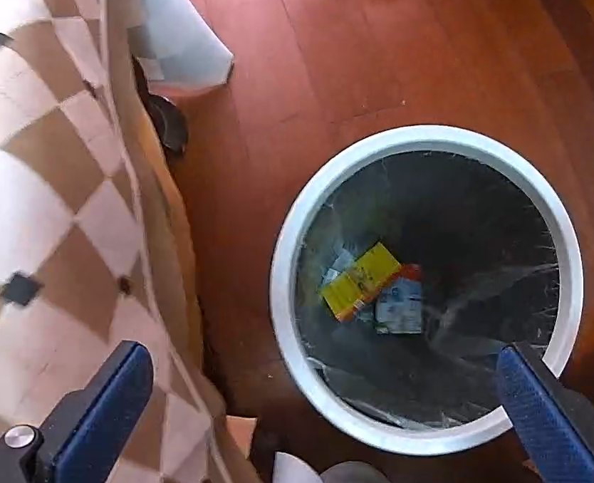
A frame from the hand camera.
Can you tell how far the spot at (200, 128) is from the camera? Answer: Approximately 61.1 cm.
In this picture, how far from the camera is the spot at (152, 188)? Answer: Approximately 29.8 cm.
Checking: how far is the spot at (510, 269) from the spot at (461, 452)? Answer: Approximately 31.0 cm.
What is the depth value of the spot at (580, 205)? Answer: Approximately 58.9 cm.
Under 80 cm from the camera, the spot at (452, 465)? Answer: Yep.
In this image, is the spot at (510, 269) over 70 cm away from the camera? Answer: Nope.
